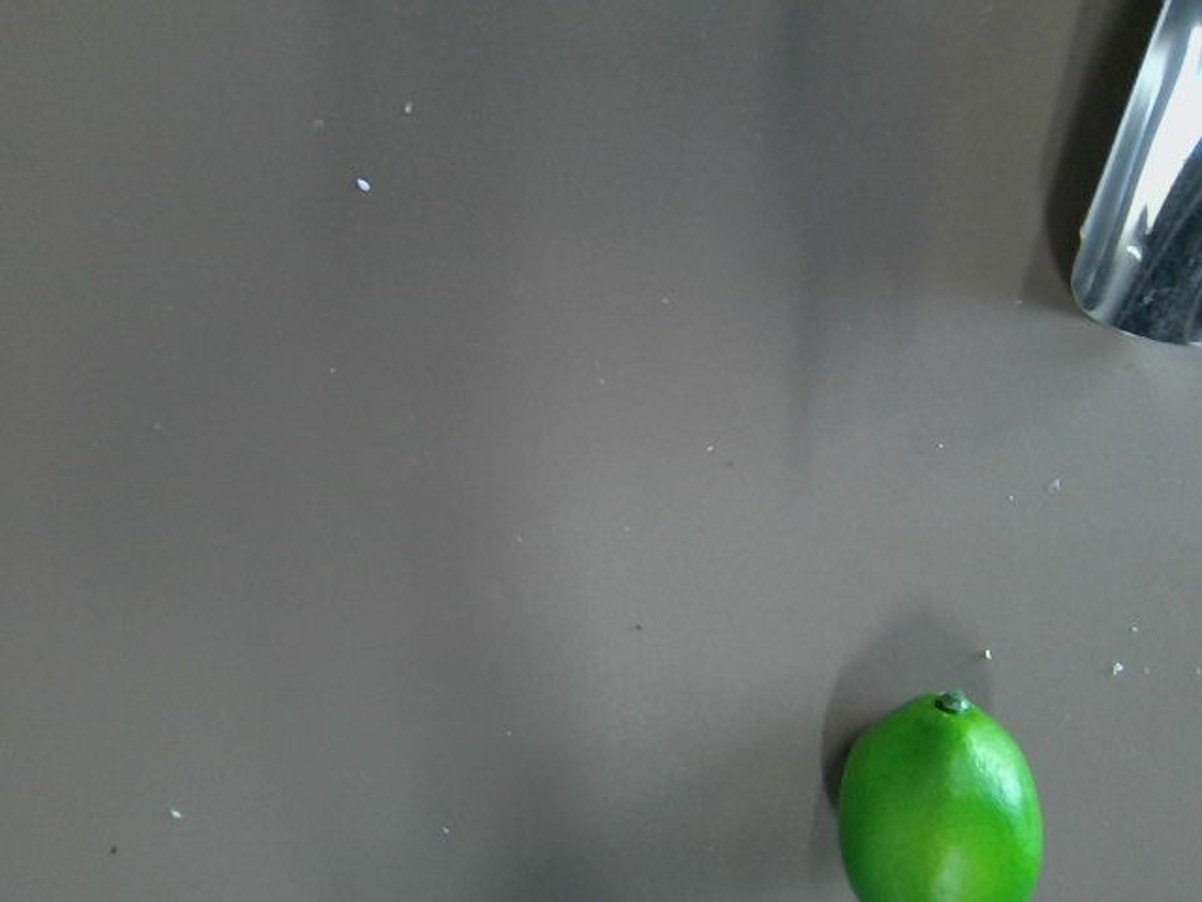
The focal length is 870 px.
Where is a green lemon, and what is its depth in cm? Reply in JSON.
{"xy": [941, 822], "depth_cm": 22.9}
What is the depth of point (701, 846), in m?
0.278
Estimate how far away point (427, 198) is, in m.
0.236
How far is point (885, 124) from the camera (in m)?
0.235
